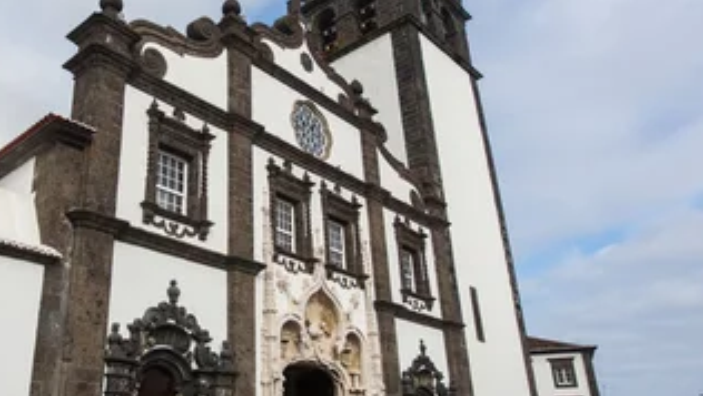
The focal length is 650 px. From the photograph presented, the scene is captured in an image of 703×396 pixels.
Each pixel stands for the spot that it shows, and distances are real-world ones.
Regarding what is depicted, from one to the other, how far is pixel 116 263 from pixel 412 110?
1479 centimetres

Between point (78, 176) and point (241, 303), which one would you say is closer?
point (78, 176)

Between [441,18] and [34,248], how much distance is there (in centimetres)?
2193

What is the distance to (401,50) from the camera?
81.2 ft

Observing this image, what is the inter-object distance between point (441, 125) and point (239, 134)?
1148 centimetres

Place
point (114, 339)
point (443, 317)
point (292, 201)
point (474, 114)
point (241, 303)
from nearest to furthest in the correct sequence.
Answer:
point (114, 339)
point (241, 303)
point (292, 201)
point (443, 317)
point (474, 114)

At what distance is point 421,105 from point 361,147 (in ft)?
15.1

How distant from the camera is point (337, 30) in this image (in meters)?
27.2

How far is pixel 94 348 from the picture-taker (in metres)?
10.2

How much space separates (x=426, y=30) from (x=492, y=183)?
645 centimetres

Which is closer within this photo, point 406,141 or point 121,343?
point 121,343

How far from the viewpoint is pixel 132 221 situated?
11756mm

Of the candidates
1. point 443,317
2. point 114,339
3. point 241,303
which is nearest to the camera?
point 114,339

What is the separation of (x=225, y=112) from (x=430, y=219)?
927 centimetres

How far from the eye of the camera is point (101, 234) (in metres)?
10.8

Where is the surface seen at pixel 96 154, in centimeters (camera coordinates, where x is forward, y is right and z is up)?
(1128, -468, 80)

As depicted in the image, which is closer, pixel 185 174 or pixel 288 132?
pixel 185 174

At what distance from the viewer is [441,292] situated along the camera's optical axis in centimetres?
2101

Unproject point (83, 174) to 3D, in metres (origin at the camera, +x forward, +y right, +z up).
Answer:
(11.13, -4.87, 0.43)

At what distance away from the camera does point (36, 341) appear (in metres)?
9.77

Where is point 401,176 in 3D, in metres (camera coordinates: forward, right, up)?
(21.65, 1.51, 0.69)

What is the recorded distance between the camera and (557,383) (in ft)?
135

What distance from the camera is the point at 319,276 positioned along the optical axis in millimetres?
15859
